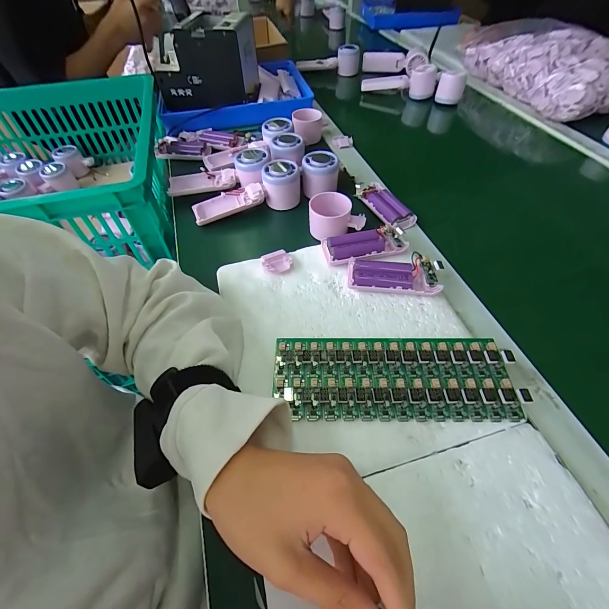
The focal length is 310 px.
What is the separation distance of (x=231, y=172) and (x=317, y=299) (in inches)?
10.71

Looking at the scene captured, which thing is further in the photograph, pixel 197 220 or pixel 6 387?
pixel 197 220

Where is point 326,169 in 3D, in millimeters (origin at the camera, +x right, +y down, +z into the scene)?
(32, -199, 461)

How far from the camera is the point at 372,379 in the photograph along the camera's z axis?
11.76 inches

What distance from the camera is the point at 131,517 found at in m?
0.265

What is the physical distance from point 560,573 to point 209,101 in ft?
2.783

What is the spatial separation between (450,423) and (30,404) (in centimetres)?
32.0

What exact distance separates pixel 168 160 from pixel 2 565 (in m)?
0.575

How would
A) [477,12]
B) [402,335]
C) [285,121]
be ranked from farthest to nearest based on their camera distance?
[477,12]
[285,121]
[402,335]

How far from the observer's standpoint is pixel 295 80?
29.47 inches

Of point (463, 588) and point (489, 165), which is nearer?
point (463, 588)

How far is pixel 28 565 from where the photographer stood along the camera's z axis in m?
0.195

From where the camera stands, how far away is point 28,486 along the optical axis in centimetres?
20.5

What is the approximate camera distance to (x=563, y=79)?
0.595 metres

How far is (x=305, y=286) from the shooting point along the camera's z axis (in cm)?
37.4

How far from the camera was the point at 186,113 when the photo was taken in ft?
1.959

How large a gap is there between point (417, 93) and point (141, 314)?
2.534 ft

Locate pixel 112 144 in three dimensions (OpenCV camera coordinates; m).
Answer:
(-0.463, -0.387, 0.755)

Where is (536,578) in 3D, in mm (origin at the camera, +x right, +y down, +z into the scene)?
(159, 188, 214)

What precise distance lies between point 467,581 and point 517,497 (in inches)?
2.87

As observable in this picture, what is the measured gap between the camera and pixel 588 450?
271 mm

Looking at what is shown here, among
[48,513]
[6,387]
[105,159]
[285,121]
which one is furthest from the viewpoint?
[105,159]

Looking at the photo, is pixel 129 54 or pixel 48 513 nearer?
pixel 48 513
